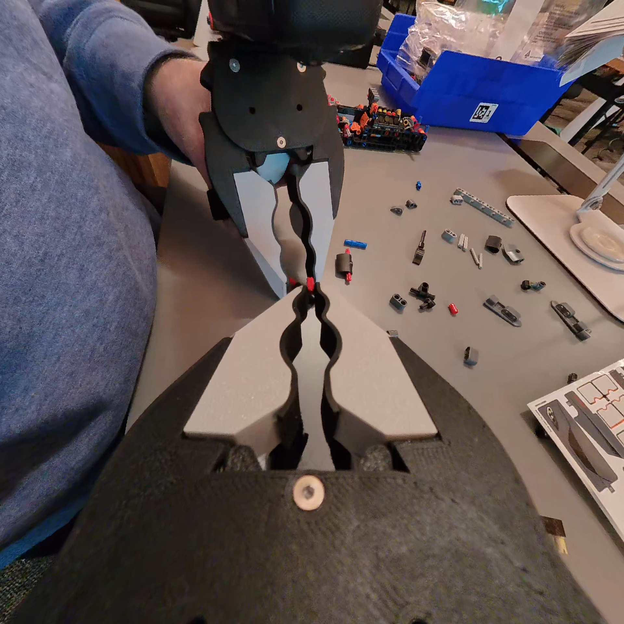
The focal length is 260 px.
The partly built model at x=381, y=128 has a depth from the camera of 39 cm.
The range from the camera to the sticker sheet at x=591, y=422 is 20 cm.
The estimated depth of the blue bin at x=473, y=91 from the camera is 45 cm.
